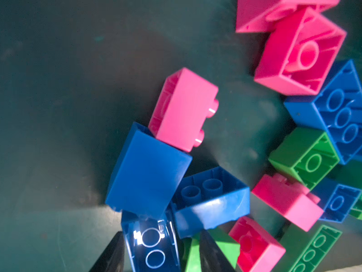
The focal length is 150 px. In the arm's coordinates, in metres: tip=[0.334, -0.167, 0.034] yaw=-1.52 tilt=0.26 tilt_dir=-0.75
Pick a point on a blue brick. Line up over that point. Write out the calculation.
Blue brick: at (153, 247)
Spot straight below the gripper: (160, 232)
Error right in the picture ≈ -0.004 m
Error up in the picture ≈ -0.009 m
Picture right, in the arm's axes = (cos(yaw), sin(yaw)) = (cos(-1.52), sin(-1.52)) = (0.051, -0.999)
Picture up, in the arm's axes = (-sin(yaw), cos(yaw)) = (0.999, 0.051)
Move = error right × picture right + error up × picture up = -0.004 × (0.051, -0.999) + (-0.009) × (0.999, 0.051) = (-0.009, 0.004) m
Goal = tip + move = (0.334, -0.167) + (-0.009, 0.004) = (0.325, -0.163) m
Distance to move = √((-0.009)² + 0.004²) = 0.010 m
Lined up before the move (within 0.02 m)? 0.010 < 0.02, so yes
